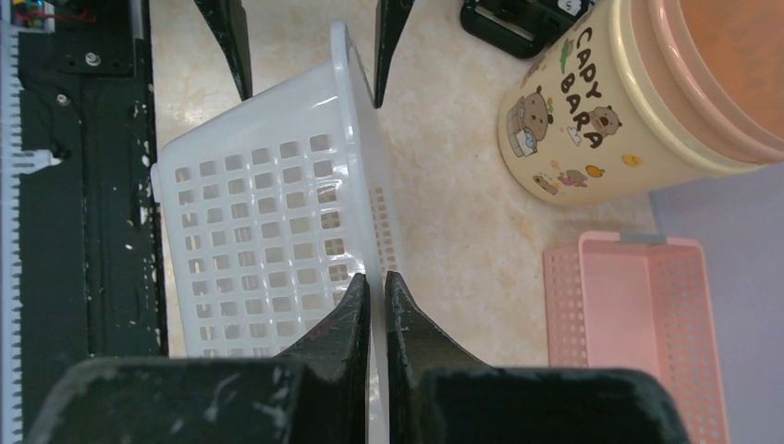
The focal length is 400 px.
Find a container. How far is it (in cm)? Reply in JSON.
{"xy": [627, 295], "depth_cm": 59.1}
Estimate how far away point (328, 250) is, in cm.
16.3
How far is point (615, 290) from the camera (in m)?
0.585
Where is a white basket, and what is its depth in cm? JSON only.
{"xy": [270, 179], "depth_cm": 16.4}
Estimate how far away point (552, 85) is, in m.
0.440
